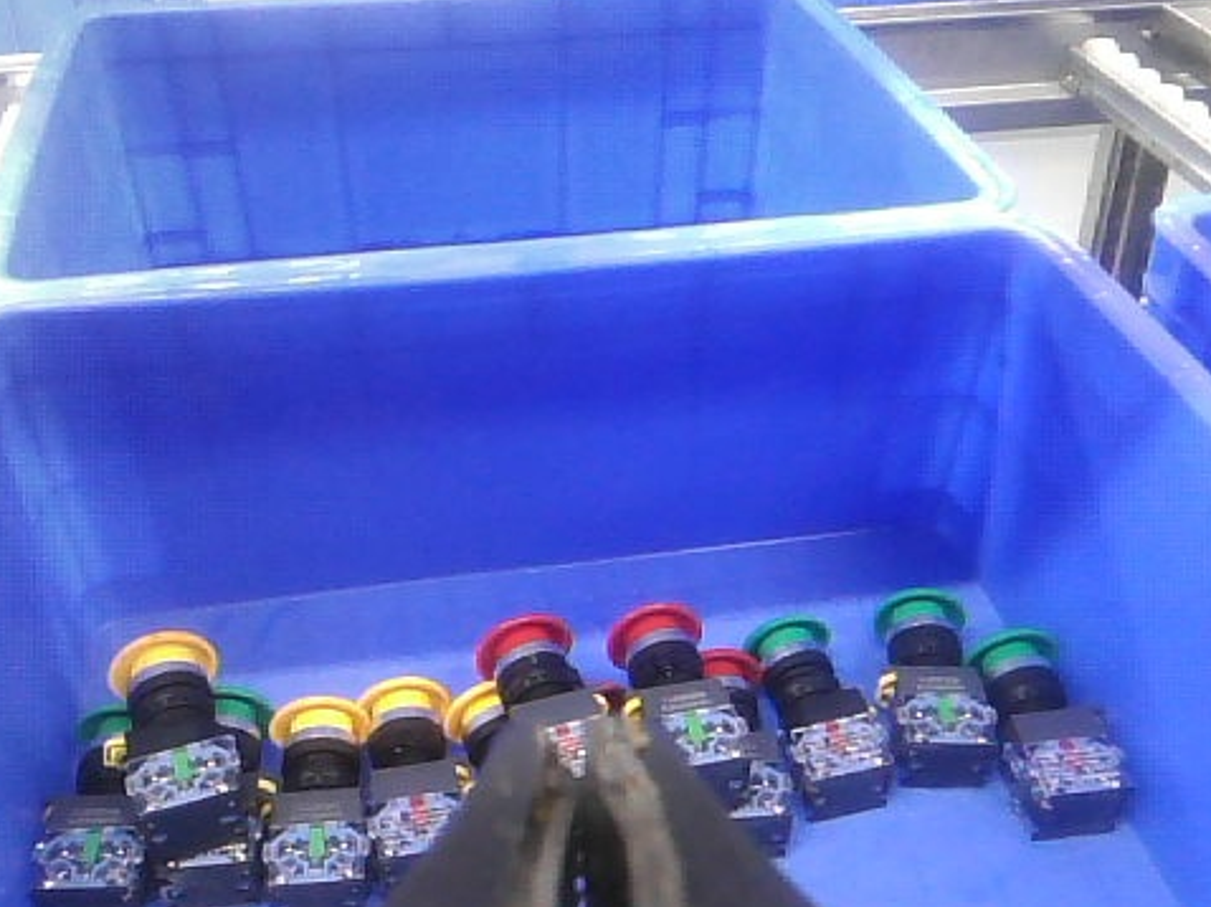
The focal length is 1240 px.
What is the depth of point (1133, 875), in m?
0.45
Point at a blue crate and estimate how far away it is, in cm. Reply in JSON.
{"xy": [186, 135], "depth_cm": 73.7}
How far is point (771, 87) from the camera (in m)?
0.76
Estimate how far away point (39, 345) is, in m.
0.46
